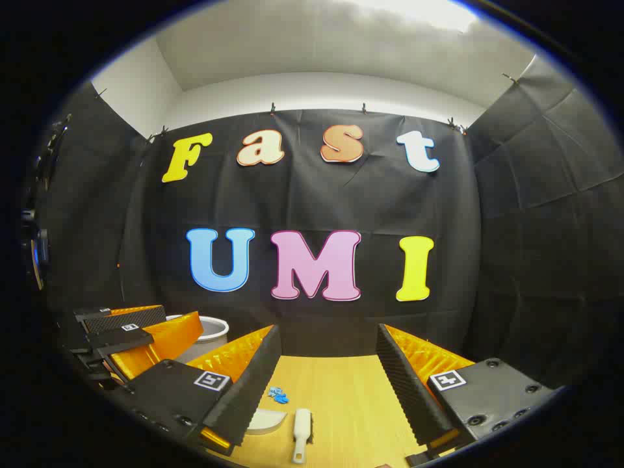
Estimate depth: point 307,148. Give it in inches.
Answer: Roughly 37.8 in from the viewpoint.
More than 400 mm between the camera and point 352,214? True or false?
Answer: true
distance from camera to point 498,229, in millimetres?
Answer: Close to 650 mm.
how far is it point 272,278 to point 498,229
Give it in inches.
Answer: Close to 41.0 in.
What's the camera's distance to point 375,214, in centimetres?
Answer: 85.8 cm.
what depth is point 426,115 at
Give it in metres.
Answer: Somewhere near 1.054 m.
